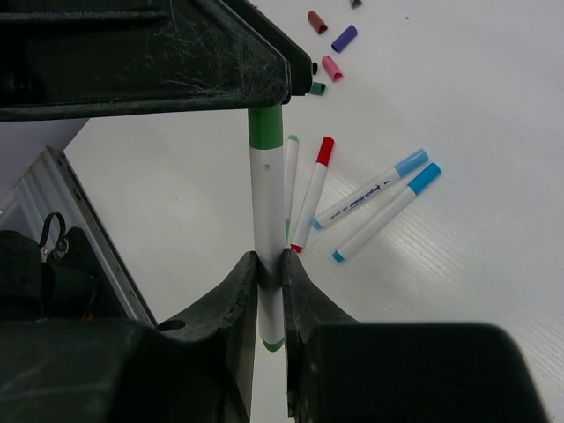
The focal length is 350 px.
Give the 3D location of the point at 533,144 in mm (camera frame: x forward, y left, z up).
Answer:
(282, -205, 57)

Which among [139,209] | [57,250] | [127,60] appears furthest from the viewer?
[57,250]

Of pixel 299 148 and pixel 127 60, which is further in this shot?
pixel 299 148

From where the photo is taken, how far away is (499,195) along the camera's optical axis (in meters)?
0.282

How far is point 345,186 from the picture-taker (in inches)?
13.41

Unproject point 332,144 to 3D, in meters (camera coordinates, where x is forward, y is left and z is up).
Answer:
(0.354, -0.050, 0.071)

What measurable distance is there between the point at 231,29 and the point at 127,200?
1.386 ft

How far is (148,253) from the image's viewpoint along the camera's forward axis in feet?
1.386

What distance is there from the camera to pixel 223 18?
0.090m

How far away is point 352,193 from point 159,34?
0.265 metres

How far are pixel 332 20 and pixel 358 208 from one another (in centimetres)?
23.3

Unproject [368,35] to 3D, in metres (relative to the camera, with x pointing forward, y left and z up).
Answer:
(0.377, -0.093, 0.195)

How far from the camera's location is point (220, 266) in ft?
1.227

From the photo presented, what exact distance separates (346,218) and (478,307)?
130mm

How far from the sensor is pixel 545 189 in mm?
270

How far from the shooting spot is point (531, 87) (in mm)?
294

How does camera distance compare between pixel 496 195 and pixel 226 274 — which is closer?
pixel 496 195

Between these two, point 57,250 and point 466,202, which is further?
point 57,250

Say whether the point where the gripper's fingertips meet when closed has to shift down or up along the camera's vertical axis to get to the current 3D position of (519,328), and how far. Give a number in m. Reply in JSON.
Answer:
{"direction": "down", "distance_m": 0.065}

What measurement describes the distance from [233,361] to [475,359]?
0.051m

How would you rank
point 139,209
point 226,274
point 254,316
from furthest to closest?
point 139,209 → point 226,274 → point 254,316

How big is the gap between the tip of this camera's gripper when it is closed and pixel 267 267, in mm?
9

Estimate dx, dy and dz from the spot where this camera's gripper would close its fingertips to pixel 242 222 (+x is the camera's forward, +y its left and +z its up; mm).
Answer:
(228, 39, 10)

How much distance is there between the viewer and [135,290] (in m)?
0.415

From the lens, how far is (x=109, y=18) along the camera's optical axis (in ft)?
0.292

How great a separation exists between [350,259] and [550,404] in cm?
17.1

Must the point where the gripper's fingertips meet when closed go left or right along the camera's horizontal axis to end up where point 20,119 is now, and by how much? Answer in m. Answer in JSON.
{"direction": "left", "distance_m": 0.067}
